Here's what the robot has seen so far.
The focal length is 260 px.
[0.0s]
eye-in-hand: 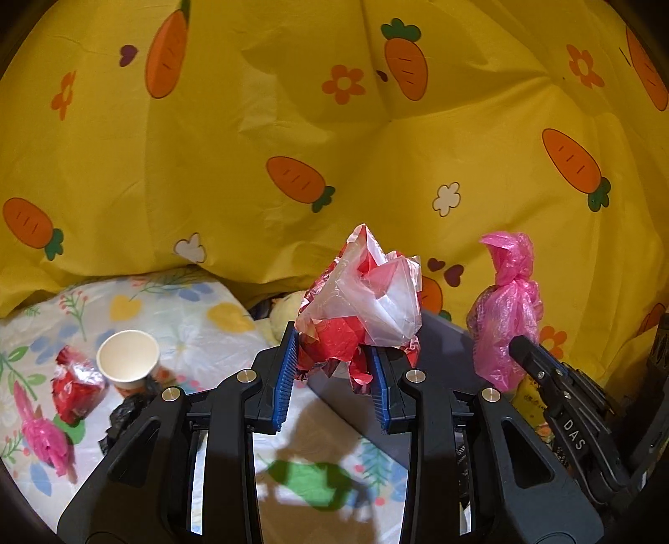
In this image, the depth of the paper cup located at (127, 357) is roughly 18.0 centimeters.
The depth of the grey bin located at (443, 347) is 38.5 centimeters.
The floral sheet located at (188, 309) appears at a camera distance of 34.0 centimeters.
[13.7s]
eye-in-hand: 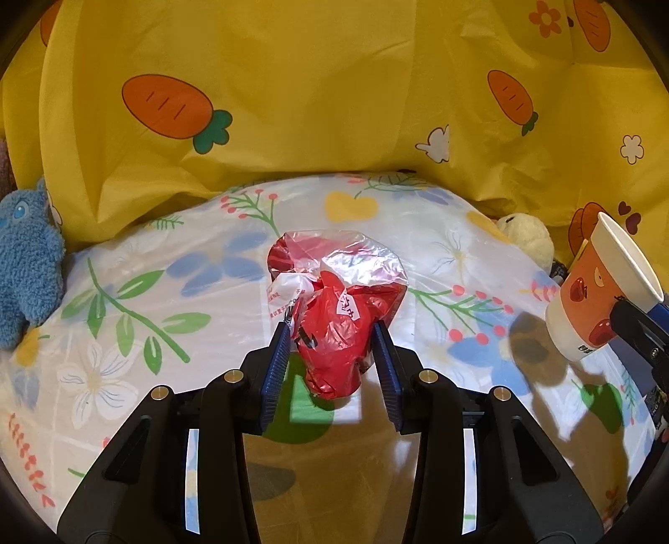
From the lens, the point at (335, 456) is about 11.3 centimeters away.
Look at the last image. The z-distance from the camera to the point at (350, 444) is 11.9 centimeters.
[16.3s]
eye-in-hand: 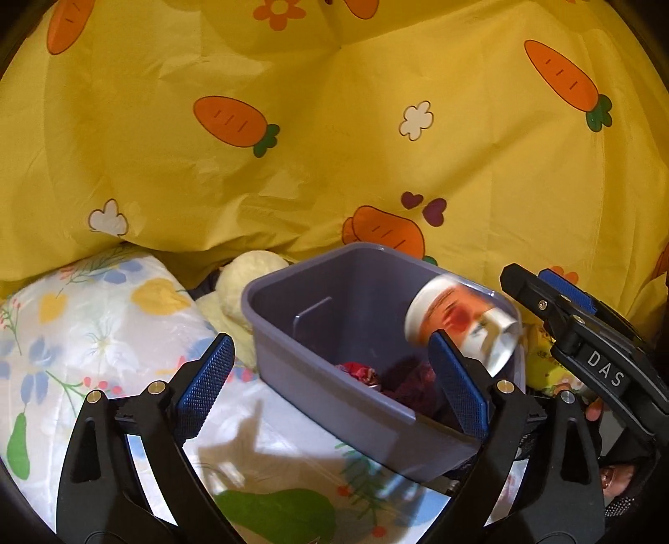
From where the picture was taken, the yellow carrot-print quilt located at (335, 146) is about 43.1 centimeters away.
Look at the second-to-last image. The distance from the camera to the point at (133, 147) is 21.7 centimeters.
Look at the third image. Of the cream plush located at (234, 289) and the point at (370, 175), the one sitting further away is the point at (370, 175).
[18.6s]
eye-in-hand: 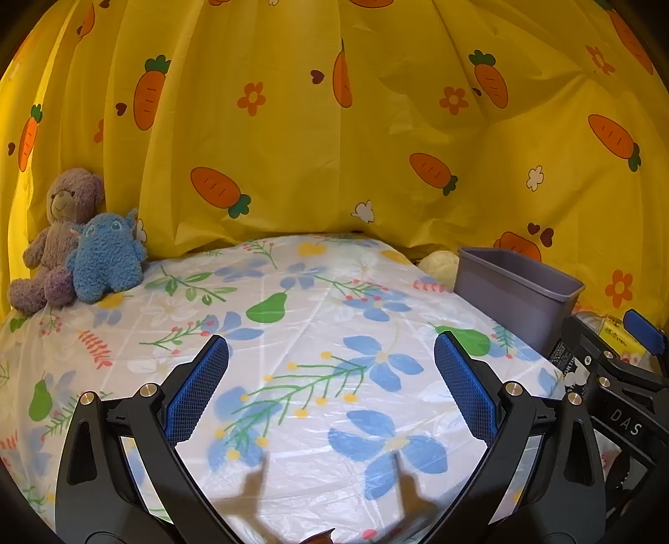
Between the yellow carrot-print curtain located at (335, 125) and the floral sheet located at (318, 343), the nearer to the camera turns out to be the floral sheet.
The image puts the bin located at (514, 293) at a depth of 30.4 centimeters.
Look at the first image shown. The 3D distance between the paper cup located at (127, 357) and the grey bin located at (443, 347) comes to 44.3 centimeters.
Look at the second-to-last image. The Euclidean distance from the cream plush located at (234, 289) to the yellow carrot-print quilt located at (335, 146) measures 30.4 centimeters.
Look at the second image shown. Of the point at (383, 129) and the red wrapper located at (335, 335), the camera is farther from the point at (383, 129).
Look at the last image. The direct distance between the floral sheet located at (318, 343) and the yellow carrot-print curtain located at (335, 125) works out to 39.9 centimeters.
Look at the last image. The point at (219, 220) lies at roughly 56.7 centimeters from the camera.
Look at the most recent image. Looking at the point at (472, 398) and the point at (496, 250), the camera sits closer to the point at (472, 398).
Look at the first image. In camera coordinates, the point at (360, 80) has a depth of 38.2 centimeters.
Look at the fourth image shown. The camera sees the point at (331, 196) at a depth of 53.6 centimeters.
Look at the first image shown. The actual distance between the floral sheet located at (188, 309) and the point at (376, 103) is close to 51.1 centimeters.
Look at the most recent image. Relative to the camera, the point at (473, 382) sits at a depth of 7.1 centimeters.
